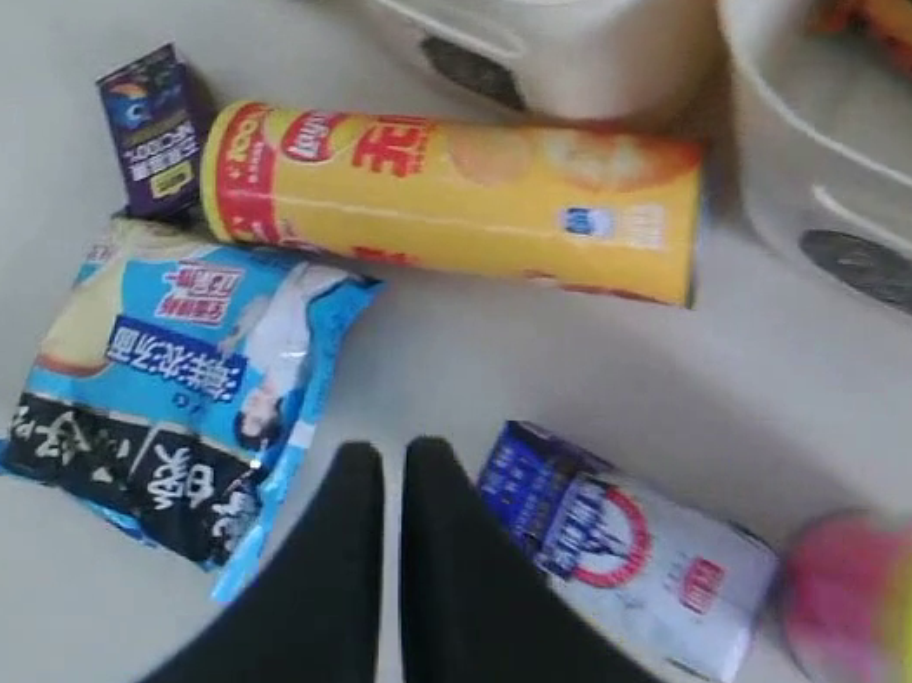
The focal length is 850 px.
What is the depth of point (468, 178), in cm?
34.5
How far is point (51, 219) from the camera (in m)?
0.484
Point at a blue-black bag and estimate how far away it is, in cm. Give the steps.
Position in the image: (172, 388)
Opposite edges: (111, 523), (261, 251)
Apparent size = √((261 − 111)² + (523 − 251)²) = 311 px
Real size ≈ 13.5 cm
Depth = focal length × real size / apparent size = 850 × 13.5 / 311 = 36.9 cm
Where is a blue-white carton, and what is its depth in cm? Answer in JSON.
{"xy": [631, 543], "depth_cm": 29.8}
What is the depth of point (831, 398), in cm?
33.6
